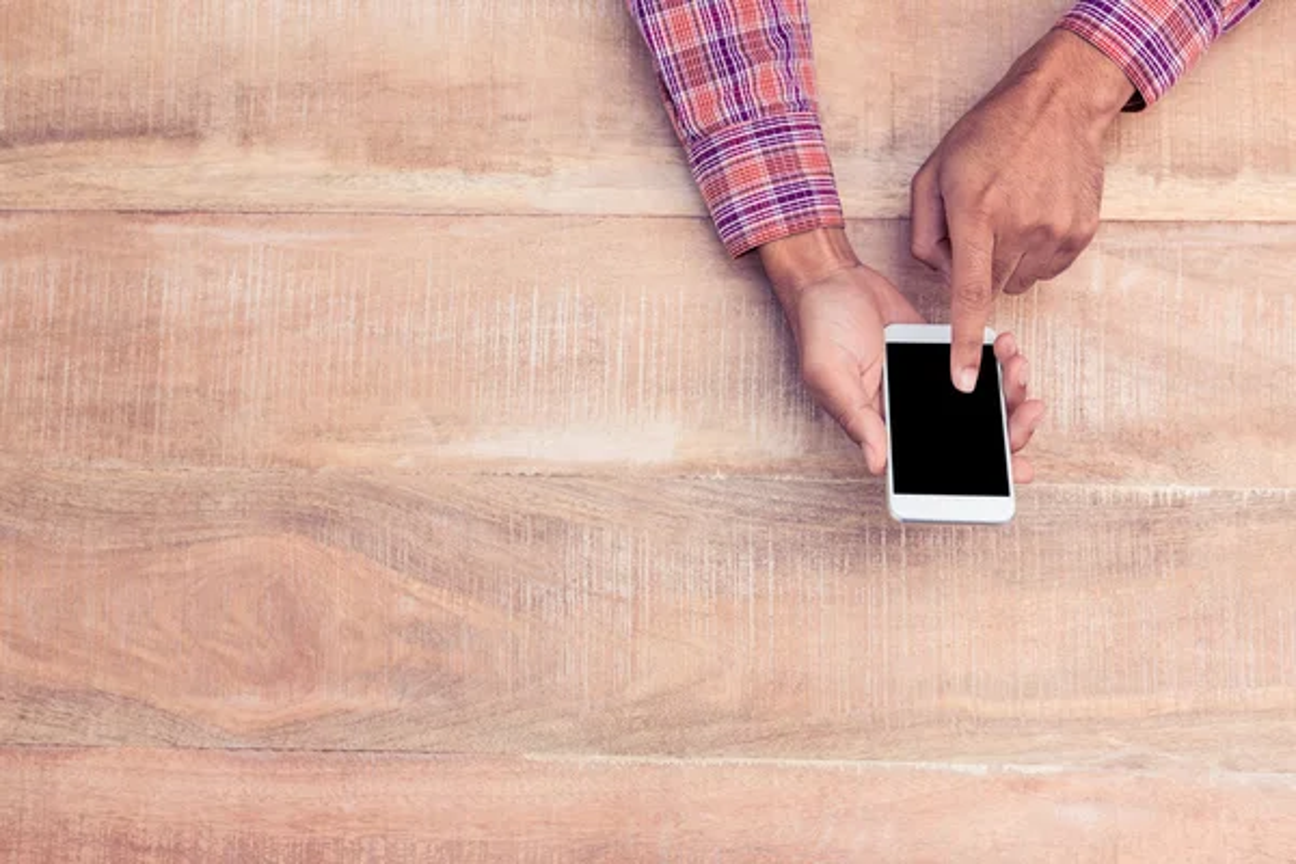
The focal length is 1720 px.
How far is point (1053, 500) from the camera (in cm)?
103.2
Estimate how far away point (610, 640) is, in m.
1.030
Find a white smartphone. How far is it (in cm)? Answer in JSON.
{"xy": [945, 433], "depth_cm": 97.3}
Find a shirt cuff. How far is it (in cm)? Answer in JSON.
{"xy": [767, 180], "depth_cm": 102.6}
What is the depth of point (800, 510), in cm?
103.4
